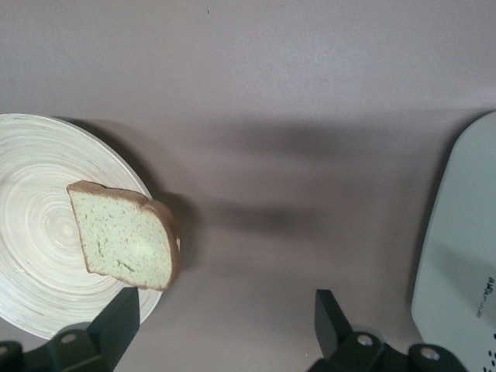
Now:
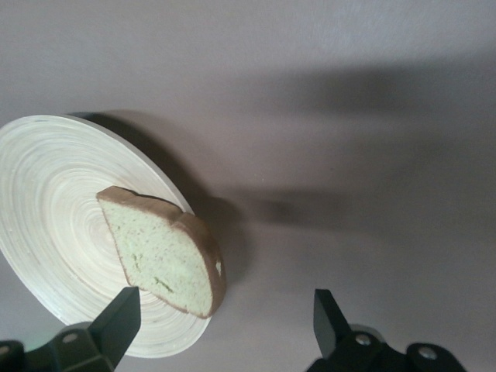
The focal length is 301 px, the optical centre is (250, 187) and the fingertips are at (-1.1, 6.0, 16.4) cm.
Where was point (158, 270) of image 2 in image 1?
[122, 251]
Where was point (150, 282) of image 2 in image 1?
[112, 265]
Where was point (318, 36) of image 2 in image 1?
[260, 89]
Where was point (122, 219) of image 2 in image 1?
[91, 208]
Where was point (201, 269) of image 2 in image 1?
[164, 244]
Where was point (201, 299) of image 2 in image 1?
[161, 272]
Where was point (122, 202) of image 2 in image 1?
[93, 192]
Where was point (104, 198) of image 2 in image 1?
[75, 189]
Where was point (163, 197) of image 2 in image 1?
[130, 189]
